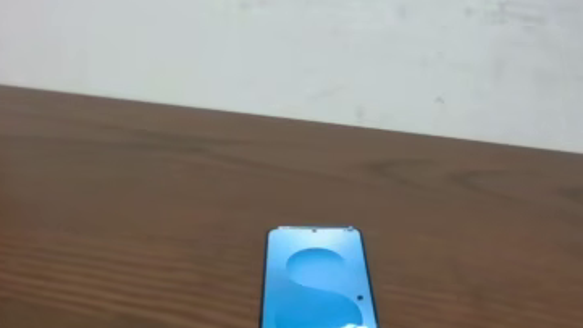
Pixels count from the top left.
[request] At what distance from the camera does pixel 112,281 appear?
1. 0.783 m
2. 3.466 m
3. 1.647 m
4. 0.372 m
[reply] 4. 0.372 m
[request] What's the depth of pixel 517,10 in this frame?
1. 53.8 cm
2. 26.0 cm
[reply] 1. 53.8 cm
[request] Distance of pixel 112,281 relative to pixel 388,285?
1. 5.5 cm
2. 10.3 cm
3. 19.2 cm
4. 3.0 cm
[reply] 3. 19.2 cm
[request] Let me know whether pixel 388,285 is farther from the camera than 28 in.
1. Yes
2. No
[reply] 2. No
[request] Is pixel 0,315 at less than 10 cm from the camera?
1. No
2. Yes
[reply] 1. No
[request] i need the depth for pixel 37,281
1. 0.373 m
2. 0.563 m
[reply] 1. 0.373 m
